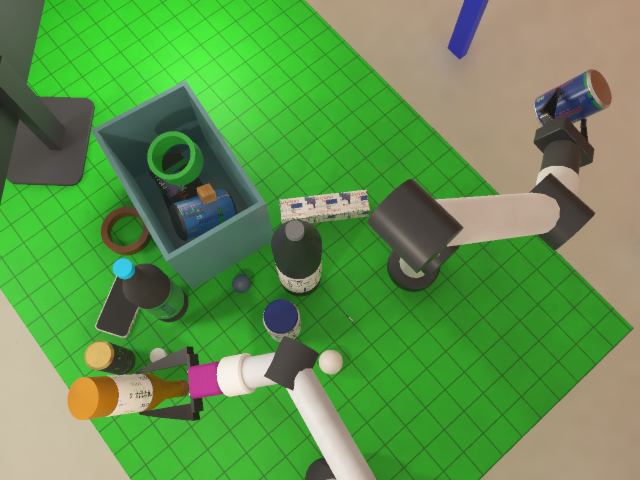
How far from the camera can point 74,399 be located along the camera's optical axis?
0.816 meters

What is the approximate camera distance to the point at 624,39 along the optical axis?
2240 millimetres

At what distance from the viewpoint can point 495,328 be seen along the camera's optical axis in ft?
3.789

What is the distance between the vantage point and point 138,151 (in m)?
1.170

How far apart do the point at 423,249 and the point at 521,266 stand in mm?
607

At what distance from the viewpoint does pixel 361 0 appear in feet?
7.514

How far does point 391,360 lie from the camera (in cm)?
113.4

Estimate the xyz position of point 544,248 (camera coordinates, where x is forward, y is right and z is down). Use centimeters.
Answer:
(120.7, 48.3, 1.8)

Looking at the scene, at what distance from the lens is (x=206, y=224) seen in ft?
3.457

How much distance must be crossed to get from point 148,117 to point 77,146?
0.899 feet

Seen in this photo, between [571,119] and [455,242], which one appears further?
[571,119]

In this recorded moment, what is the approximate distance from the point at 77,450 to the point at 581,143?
1.678 m

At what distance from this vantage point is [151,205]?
4.033 feet

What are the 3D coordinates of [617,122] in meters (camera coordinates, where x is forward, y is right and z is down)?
(2.128, 1.129, -0.446)

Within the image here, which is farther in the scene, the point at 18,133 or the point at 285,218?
the point at 18,133

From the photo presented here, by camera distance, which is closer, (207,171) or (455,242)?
(455,242)

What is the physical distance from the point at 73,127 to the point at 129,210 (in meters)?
0.258

